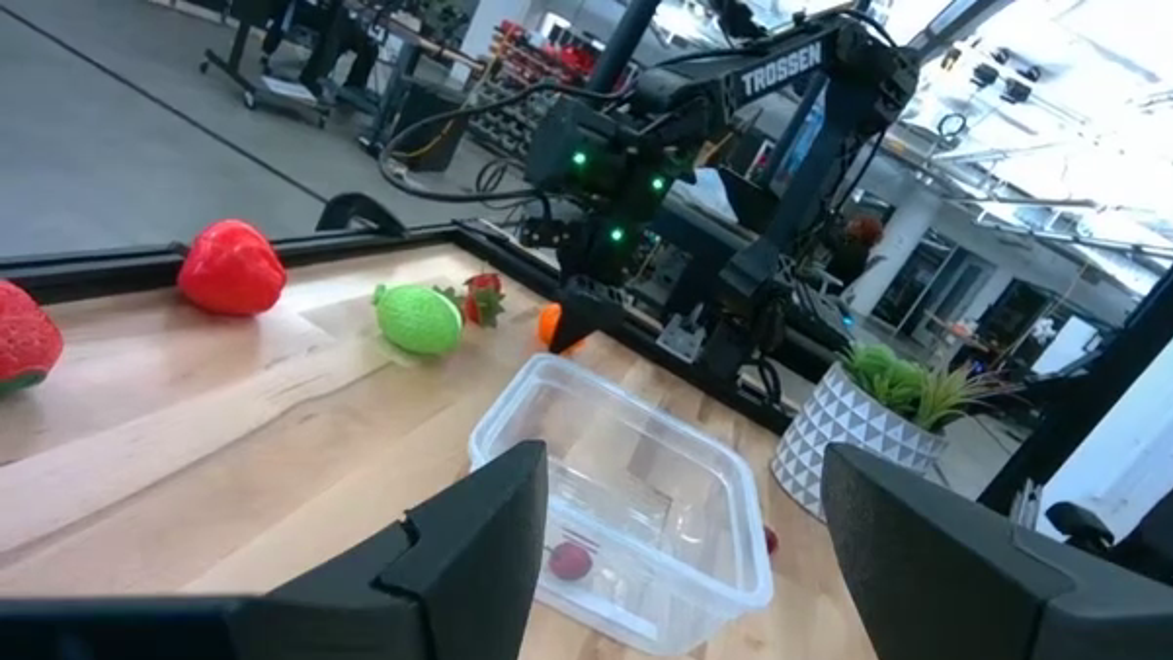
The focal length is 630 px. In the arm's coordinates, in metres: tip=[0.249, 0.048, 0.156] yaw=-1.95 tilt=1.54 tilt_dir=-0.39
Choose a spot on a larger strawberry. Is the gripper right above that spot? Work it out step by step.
Larger strawberry: pixel (32, 342)
Going straight down, the gripper lands: below the image
Offset right in the image ≈ -0.241 m
Offset up in the image ≈ 0.184 m
Image right, in the arm's axes = (cos(yaw), sin(yaw)) = (cos(-1.95), sin(-1.95)) = (-0.370, -0.929)
Image up, in the arm's axes = (-sin(yaw), cos(yaw)) = (0.929, -0.370)
Move = offset right × image right + offset up × image up = -0.241 × (-0.370, -0.929) + 0.184 × (0.929, -0.370) = (0.260, 0.156) m
Target = tip + move = (0.249, 0.048) + (0.260, 0.156) = (0.509, 0.204) m
Length of the move = √(0.260² + 0.156²) = 0.303 m
Lined up (within 0.02 m)? 0.303 ≥ 0.02, so no
